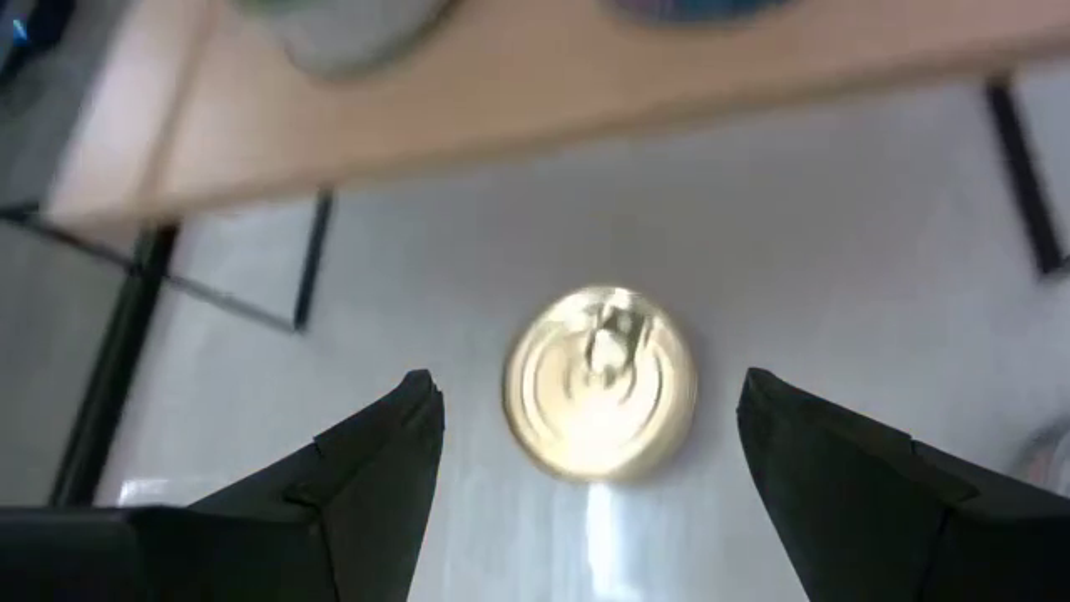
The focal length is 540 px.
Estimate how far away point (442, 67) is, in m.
0.175
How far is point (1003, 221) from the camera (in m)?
0.244
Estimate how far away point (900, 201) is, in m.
0.262
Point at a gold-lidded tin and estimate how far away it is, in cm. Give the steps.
Position in the image: (599, 367)
Edges: (600, 286), (600, 479)
Size in the image = 479 − 286 = 193 px
Real size ≈ 10.0 cm
Depth = focal length × real size / size in the image = 540 × 10.0 / 193 = 28.0 cm
